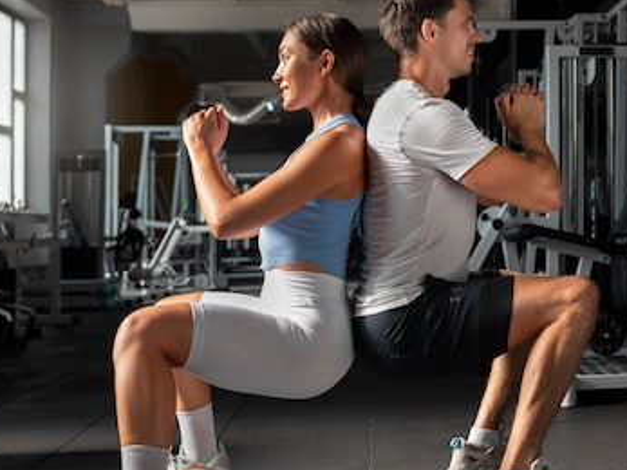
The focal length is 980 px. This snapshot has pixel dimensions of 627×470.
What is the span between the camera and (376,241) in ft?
6.12

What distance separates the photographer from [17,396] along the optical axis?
383 cm

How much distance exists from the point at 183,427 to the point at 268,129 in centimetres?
1373

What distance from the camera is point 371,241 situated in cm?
188

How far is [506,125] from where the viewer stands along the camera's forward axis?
179 centimetres

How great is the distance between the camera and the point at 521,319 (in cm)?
182

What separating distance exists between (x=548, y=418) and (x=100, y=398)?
228 cm

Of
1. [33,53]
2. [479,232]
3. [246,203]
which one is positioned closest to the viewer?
[246,203]

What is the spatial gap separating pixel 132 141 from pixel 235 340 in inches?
491

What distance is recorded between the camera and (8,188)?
10845 millimetres

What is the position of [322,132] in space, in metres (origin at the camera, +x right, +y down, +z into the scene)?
(0.02, -0.18, 1.77)

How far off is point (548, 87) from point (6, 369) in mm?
2784

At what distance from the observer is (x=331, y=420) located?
316cm

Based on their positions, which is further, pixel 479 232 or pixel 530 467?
pixel 479 232

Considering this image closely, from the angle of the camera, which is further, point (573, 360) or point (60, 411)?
point (60, 411)

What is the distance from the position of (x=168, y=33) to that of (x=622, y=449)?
450 inches

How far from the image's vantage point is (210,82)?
16.6m

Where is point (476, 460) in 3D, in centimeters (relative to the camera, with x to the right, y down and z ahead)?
(36, 50, 215)

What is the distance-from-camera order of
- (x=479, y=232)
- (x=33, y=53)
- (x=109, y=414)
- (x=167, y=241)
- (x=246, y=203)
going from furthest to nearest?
(x=33, y=53) → (x=167, y=241) → (x=479, y=232) → (x=109, y=414) → (x=246, y=203)

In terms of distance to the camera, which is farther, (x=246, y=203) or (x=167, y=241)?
(x=167, y=241)

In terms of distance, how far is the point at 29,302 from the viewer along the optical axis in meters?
7.57

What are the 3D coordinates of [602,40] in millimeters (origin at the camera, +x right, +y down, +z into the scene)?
(1330, -893, 4496)

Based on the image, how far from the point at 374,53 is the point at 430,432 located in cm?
1348
